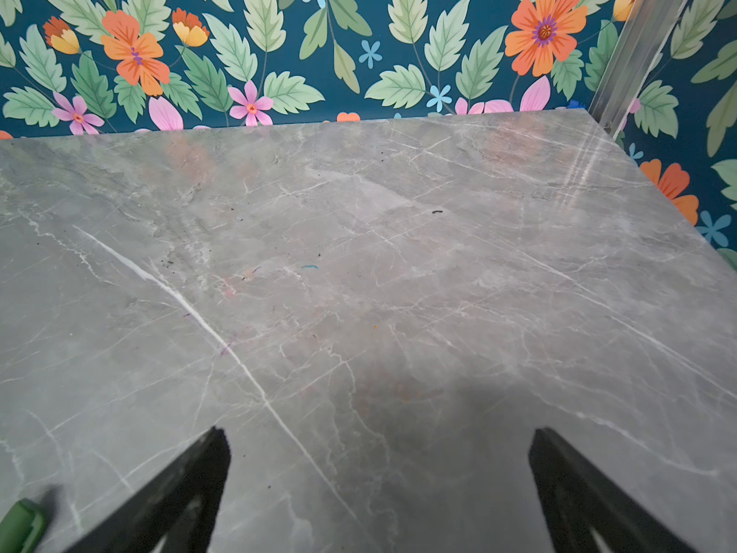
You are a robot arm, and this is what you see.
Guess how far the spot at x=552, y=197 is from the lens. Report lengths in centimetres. 27.9 cm.
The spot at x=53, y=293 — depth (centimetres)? About 24.9 cm.
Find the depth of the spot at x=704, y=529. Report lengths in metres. Around 0.137 m.
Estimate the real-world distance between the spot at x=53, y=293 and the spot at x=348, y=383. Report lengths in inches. About 9.7 in apart.
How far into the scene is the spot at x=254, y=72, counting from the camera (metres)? Estimated at 0.393 m.
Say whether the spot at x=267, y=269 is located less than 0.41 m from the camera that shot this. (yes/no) Yes.
